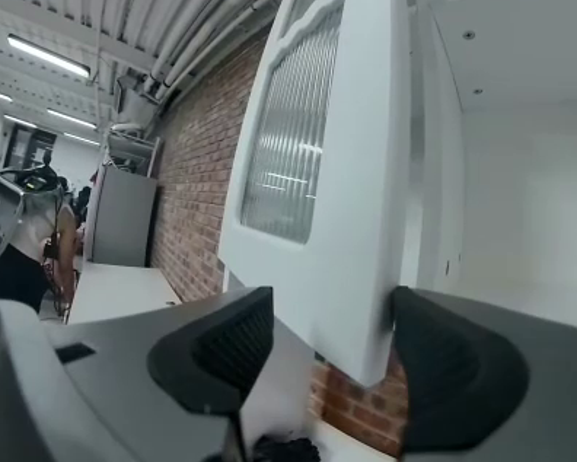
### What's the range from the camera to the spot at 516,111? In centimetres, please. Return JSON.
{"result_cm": 20.8}

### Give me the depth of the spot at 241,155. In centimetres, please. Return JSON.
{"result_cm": 31.7}

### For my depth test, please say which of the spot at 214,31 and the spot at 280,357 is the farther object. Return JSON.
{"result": "spot at 214,31"}

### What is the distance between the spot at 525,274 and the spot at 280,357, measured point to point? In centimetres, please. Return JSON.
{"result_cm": 46.5}

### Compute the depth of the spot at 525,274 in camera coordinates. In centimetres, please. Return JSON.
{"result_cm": 22.4}

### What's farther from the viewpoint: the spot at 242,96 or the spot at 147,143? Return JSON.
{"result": "spot at 147,143"}

